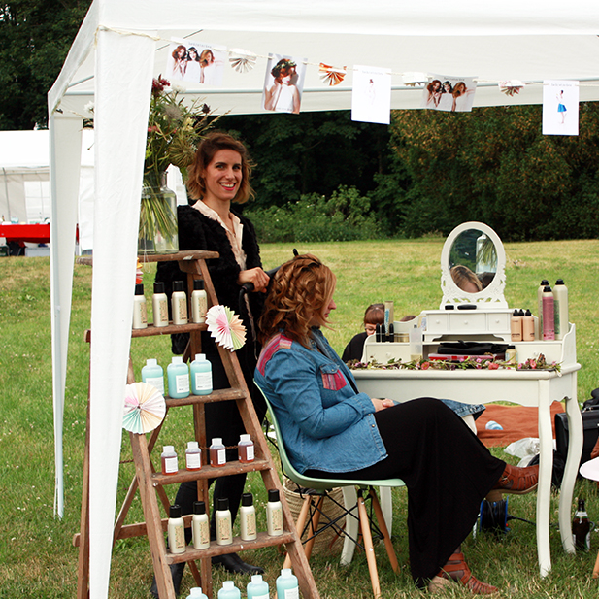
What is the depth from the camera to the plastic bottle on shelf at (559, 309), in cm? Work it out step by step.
Opposite edges: (559, 278), (562, 337)
Real size across the line of sight ~ 24.0 cm
Apparent size = sqrt((562 - 559)**2 + (337 - 278)**2) = 59 px
Focal length ~ 900 px
Depth = focal length * real size / apparent size = 900 * 24.0 / 59 = 366.1 cm
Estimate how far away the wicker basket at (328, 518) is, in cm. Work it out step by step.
Opposite edges: (285, 476), (338, 552)
Real size across the line of sight ~ 38.4 cm
Apparent size = sqrt((338 - 285)**2 + (552 - 476)**2) = 93 px
Depth = focal length * real size / apparent size = 900 * 38.4 / 93 = 371.6 cm
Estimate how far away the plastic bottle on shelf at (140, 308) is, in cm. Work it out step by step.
Opposite edges: (140, 283), (139, 328)
Real size across the line of sight ~ 13.5 cm
Apparent size = sqrt((140 - 139)**2 + (328 - 283)**2) = 45 px
Depth = focal length * real size / apparent size = 900 * 13.5 / 45 = 270.0 cm
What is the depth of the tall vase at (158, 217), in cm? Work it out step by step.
Opposite edges: (158, 173), (158, 253)
Real size across the line of sight ~ 24.9 cm
Apparent size = 253 - 173 = 80 px
Depth = focal length * real size / apparent size = 900 * 24.9 / 80 = 280.1 cm
